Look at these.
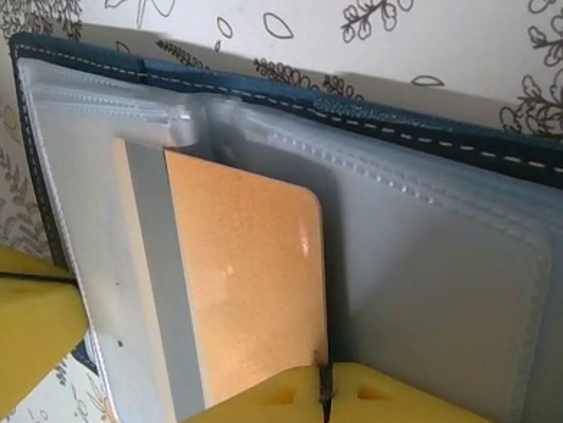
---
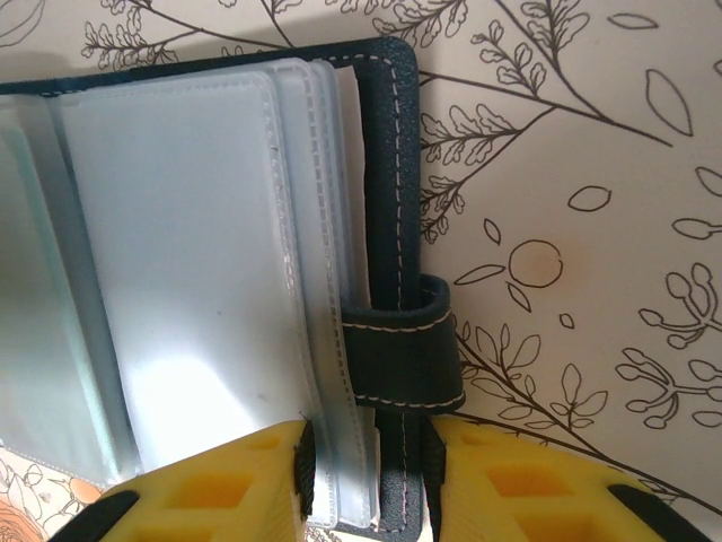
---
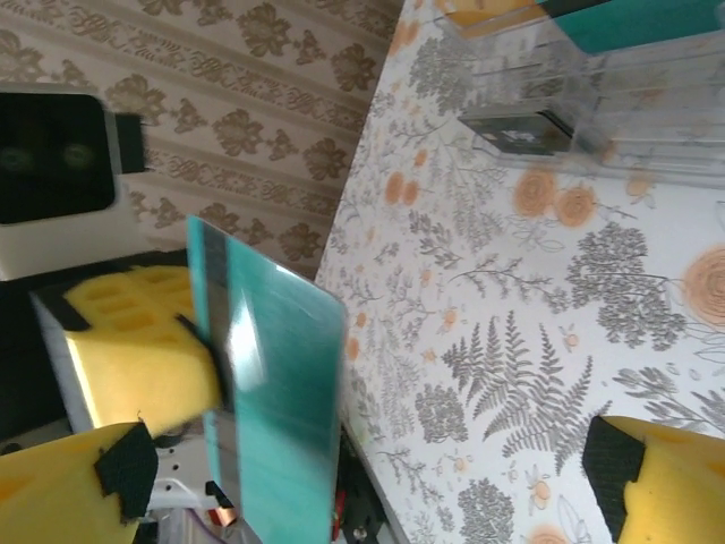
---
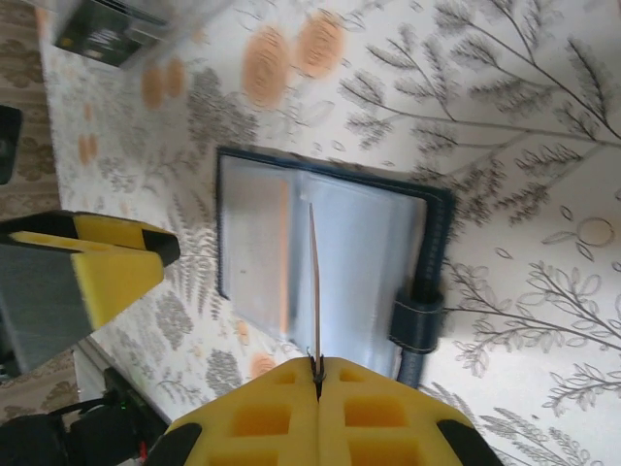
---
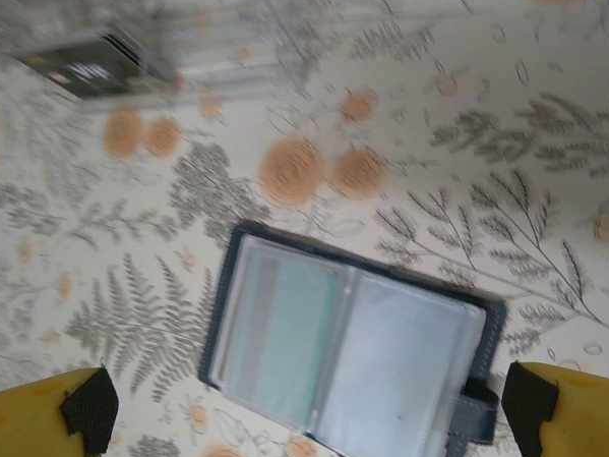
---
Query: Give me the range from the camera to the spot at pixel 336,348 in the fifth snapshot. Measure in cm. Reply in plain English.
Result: Depth: 21.1 centimetres.
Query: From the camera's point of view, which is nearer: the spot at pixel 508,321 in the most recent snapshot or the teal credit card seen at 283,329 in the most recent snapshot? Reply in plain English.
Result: The spot at pixel 508,321 in the most recent snapshot is closest.
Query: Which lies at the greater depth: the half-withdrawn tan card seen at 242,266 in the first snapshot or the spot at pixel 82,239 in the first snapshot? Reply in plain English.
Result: The spot at pixel 82,239 in the first snapshot lies farther out.
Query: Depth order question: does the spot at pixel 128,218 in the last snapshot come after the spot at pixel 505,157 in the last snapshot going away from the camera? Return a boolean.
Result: True
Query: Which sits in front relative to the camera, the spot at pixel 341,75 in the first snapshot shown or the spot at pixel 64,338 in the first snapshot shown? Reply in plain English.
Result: The spot at pixel 341,75 in the first snapshot shown is closer to the camera.
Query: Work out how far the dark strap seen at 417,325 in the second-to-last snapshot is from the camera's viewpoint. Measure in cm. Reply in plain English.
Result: 14.6 centimetres or so.
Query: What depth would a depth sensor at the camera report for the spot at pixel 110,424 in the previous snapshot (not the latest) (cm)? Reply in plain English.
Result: Looks like 40.7 centimetres.
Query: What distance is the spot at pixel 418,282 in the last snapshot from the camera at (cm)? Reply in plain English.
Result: 20.2 centimetres or so.
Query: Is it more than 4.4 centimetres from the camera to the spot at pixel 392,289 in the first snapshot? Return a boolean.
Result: True
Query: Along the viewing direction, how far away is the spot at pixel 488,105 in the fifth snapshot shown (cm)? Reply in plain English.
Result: 19.8 centimetres, roughly.
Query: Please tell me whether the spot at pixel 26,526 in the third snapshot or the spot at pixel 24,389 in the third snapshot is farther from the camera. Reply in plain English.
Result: The spot at pixel 24,389 in the third snapshot, by depth.
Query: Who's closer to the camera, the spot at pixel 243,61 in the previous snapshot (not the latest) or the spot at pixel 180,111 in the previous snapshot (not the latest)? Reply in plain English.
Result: The spot at pixel 243,61 in the previous snapshot (not the latest) sits closer.
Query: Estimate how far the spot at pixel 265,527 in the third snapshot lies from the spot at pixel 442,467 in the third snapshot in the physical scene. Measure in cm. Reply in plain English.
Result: Around 29.6 centimetres, point to point.
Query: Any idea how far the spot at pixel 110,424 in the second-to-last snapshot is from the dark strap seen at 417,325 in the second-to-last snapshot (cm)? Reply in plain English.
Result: Approximately 40.8 centimetres.
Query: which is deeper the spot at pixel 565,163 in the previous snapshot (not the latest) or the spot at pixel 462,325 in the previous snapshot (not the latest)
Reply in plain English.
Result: My answer is the spot at pixel 462,325 in the previous snapshot (not the latest).
